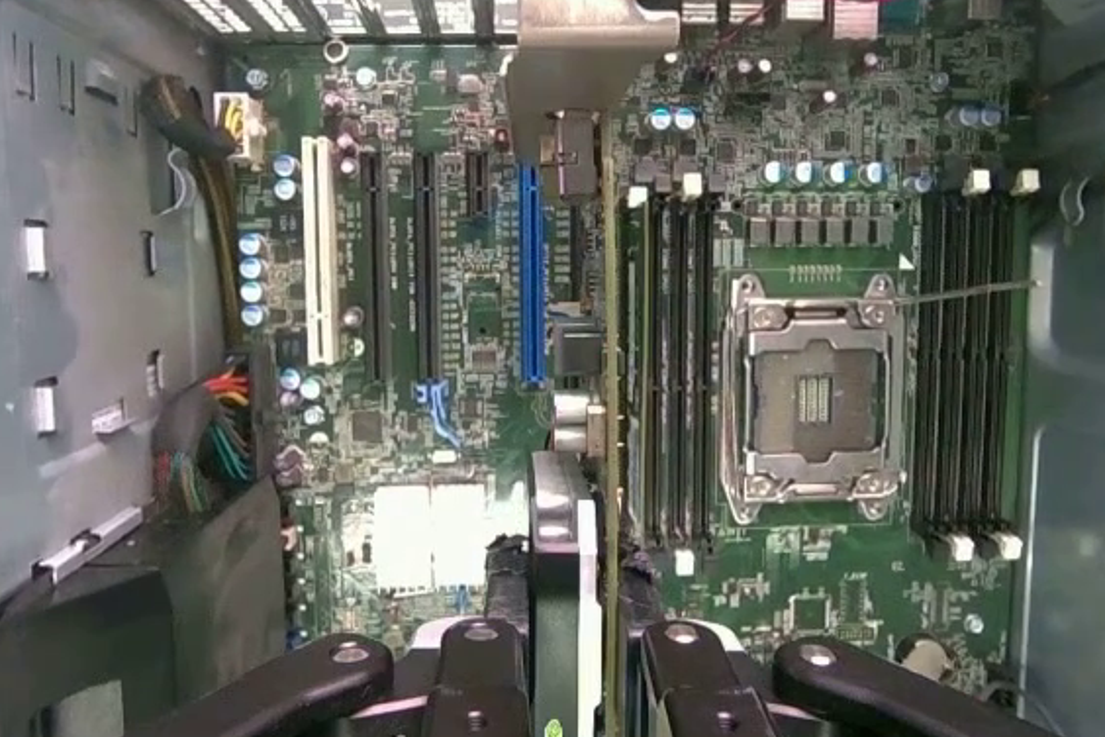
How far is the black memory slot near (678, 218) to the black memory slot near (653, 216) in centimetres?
Close to 1.1 cm.
